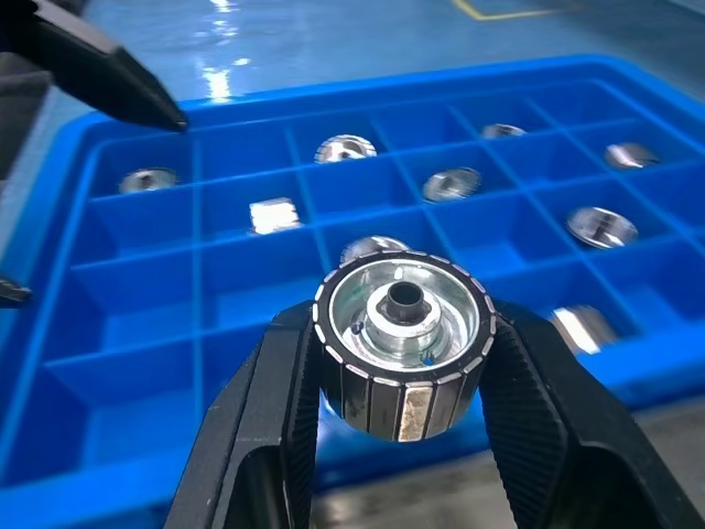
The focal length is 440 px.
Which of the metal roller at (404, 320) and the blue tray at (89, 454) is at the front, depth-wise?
metal roller

